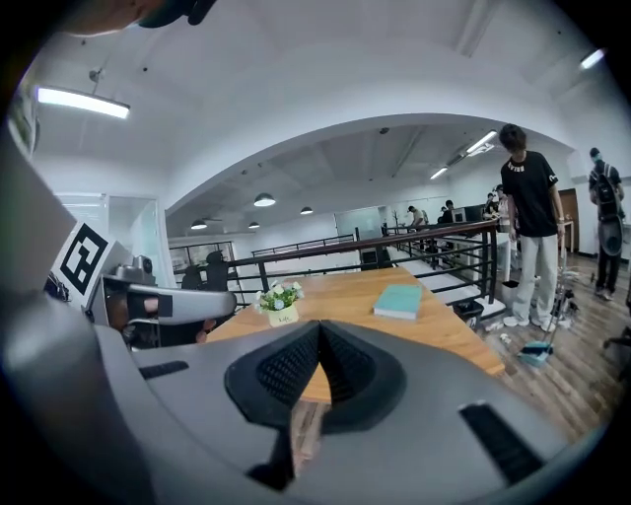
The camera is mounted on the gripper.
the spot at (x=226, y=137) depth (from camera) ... 151.7 cm.
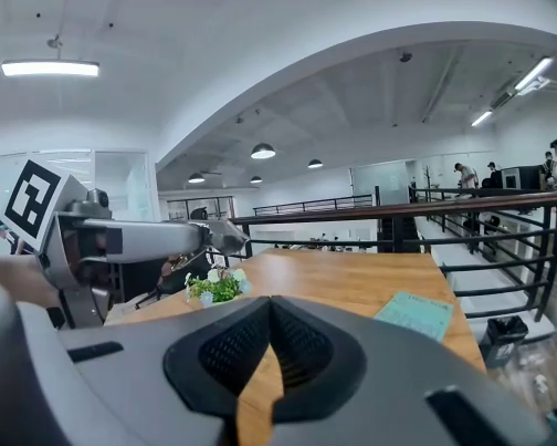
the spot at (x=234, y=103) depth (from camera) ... 135.8 cm.
